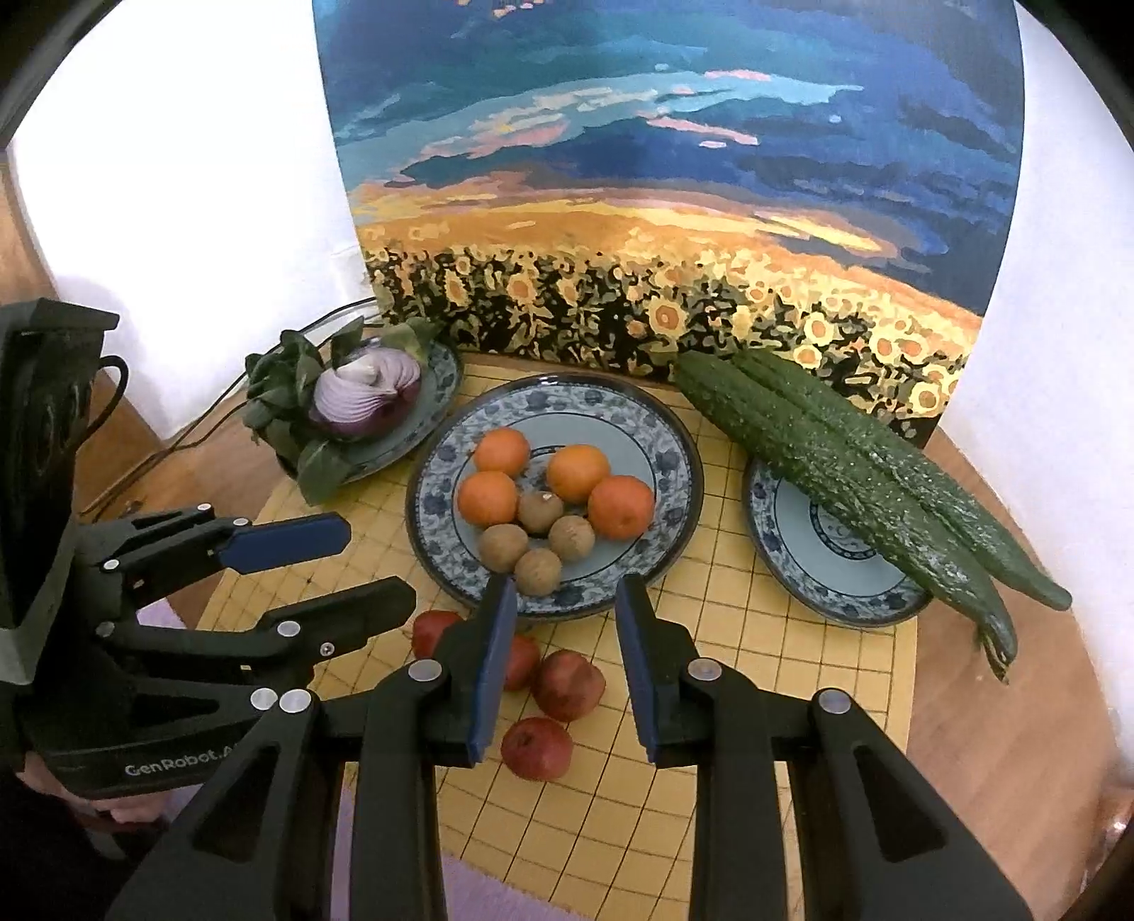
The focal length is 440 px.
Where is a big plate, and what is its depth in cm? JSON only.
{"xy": [660, 433], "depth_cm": 27.0}
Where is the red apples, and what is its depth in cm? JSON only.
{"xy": [568, 684], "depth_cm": 17.2}
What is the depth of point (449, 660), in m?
0.082
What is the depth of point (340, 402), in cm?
26.8
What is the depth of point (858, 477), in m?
0.187
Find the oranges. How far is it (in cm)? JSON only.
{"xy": [621, 507], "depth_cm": 21.7}
